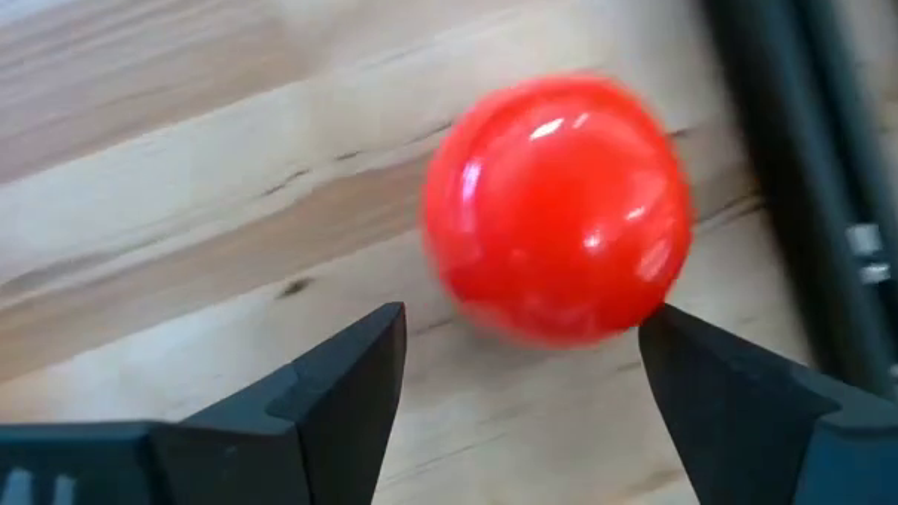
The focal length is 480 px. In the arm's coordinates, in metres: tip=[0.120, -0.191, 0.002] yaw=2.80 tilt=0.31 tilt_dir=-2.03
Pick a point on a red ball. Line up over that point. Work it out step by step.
Red ball: at (558, 214)
Going straight down, the gripper lands at: (529, 323)
Gap right in the picture ≈ 0.001 m
Gap up in the picture ≈ 0.025 m
Picture right, in the arm's axes = (cos(yaw), sin(yaw)) = (cos(2.80), sin(2.80)) = (-0.942, 0.335)
Picture up, in the arm's axes = (-sin(yaw), cos(yaw)) = (-0.335, -0.942)
Move = gap right * picture right + gap up * picture up = 0.001 * (-0.942, 0.335) + 0.025 * (-0.335, -0.942) = (-0.009, -0.023) m
New position = tip + move = (0.120, -0.191) + (-0.009, -0.023) = (0.111, -0.214) m
Distance to move = sqrt((-0.009)^2 + (-0.023)^2) = 0.025 m
Lined up before the move (within 0.02 m)? 0.025 >= 0.02, so no
